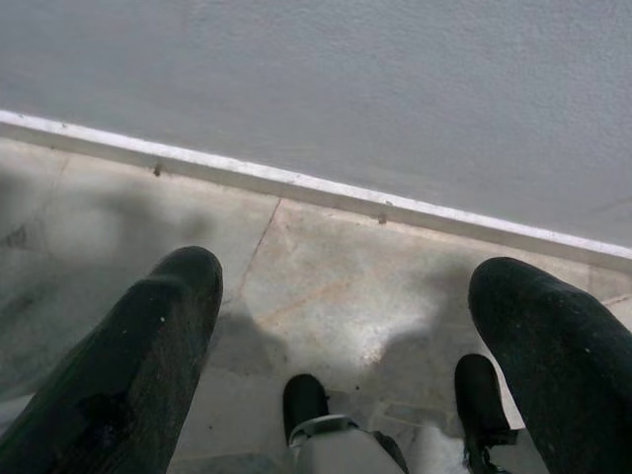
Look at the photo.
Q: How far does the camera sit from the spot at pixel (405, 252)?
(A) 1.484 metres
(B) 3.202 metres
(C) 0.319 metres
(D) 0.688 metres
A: D
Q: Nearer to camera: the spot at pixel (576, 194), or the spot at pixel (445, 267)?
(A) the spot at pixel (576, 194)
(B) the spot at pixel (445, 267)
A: A
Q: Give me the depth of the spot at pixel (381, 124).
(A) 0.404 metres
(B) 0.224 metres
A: A
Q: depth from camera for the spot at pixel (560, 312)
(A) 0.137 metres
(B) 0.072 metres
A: B
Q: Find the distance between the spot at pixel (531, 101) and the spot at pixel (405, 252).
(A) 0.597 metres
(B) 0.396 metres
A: B
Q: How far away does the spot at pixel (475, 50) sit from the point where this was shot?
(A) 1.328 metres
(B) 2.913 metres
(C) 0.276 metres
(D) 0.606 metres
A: C
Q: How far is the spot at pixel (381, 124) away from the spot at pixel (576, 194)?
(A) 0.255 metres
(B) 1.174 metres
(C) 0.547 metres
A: A
